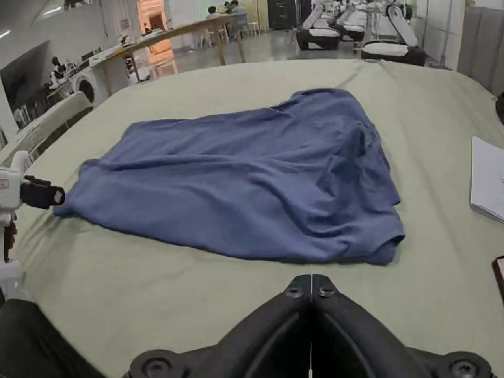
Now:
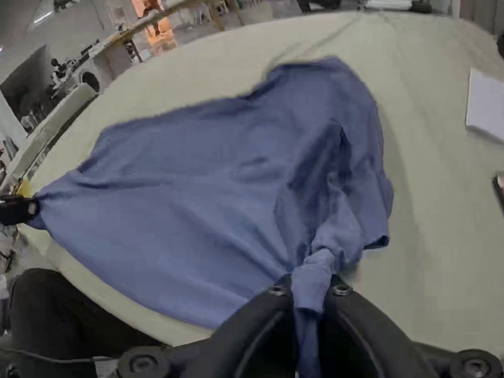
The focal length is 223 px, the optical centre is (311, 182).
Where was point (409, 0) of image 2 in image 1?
[405, 47]
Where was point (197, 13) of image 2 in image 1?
[199, 37]
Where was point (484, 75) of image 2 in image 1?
[485, 143]
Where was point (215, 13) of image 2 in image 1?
[218, 40]
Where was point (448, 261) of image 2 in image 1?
[450, 342]
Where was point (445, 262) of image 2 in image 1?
[447, 344]
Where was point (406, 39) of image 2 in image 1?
[409, 98]
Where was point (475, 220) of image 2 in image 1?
[475, 303]
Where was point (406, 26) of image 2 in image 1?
[408, 81]
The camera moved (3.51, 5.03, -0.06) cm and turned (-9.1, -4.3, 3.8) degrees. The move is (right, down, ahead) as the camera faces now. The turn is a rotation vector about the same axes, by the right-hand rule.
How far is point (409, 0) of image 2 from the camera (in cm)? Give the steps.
Match in image 1: (405, 47)
Lens distortion: too large to triangulate
Depth: about 160.5 cm
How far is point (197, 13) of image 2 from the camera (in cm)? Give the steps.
Match in image 1: (199, 37)
Lens distortion: too large to triangulate
Depth: about 476.7 cm
